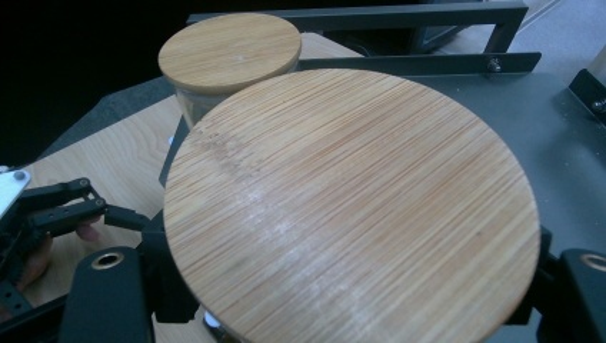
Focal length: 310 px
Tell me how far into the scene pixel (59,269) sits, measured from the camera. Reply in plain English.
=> Looking through the camera, pixel (59,269) is about 29 cm away.
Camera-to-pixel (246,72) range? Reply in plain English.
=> Measured from the camera, pixel (246,72) is 13 cm away.
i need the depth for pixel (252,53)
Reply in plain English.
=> The distance between the lens and pixel (252,53) is 13 cm.
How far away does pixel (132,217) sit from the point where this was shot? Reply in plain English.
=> In this image, the depth of pixel (132,217) is roughly 26 cm.
